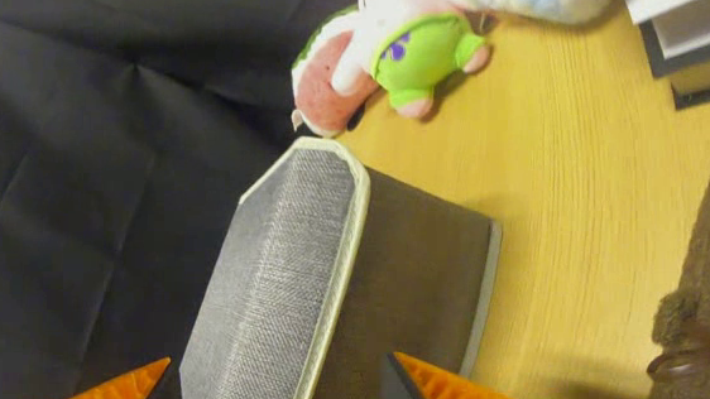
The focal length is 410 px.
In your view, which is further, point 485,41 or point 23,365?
point 23,365

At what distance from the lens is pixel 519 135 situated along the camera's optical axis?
0.332 meters

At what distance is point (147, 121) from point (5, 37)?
2.266 ft

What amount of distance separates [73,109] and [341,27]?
0.890 m

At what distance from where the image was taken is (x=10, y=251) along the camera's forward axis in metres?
0.780

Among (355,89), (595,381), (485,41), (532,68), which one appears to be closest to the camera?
(595,381)

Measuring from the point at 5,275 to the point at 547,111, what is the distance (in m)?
1.160

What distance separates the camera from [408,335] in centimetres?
24.4

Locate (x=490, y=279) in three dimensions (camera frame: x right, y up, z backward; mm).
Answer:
(102, -67, -292)

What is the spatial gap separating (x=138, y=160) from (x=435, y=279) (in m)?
0.989

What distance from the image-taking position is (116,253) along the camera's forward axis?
91.3cm

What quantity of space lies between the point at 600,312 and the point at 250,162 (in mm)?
1043

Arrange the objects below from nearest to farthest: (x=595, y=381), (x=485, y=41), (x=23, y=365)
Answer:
(x=595, y=381)
(x=485, y=41)
(x=23, y=365)

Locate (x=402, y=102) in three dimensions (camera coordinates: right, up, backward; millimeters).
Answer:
(58, 128, -470)

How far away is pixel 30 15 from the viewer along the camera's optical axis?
34.75 inches

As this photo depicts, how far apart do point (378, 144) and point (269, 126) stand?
25.91 inches

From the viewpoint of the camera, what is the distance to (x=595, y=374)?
183 millimetres

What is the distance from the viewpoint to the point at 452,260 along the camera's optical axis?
0.907 feet

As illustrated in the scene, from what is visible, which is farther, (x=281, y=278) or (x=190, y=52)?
(x=190, y=52)

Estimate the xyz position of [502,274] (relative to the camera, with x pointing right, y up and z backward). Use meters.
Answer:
(0.111, -0.062, -0.290)

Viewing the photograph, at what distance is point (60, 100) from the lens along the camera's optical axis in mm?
948

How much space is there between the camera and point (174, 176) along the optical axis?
1035mm
